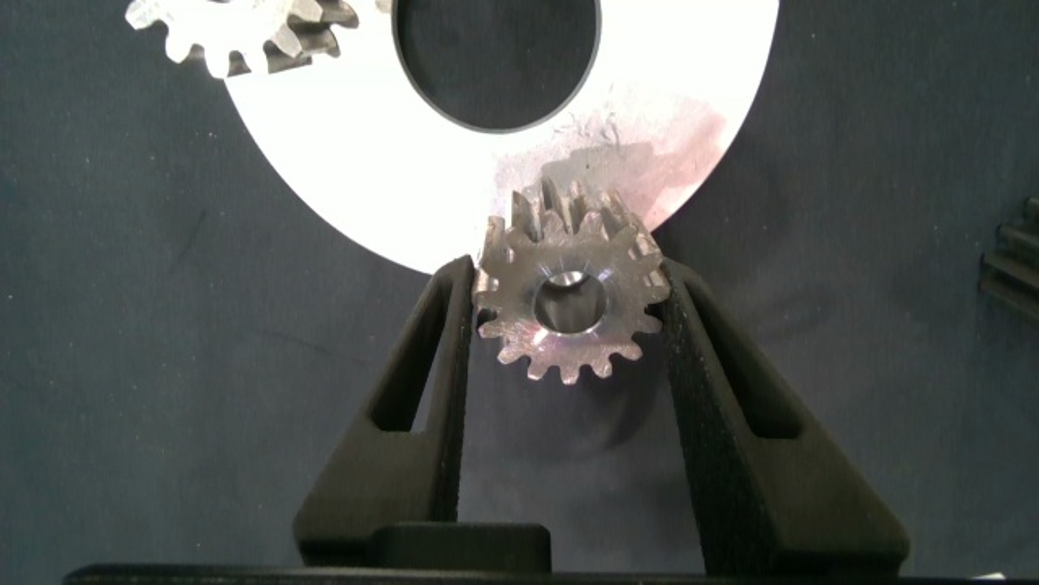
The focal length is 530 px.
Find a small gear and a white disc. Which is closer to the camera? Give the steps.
Small gear: pixel (569, 285), depth ≈ 11.7 cm
White disc: pixel (406, 176), depth ≈ 14.6 cm
Compare the depths: 11.7 < 14.6
Closer to the camera: small gear
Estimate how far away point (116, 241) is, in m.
0.15
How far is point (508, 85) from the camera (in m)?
0.14
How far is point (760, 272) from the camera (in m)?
0.17
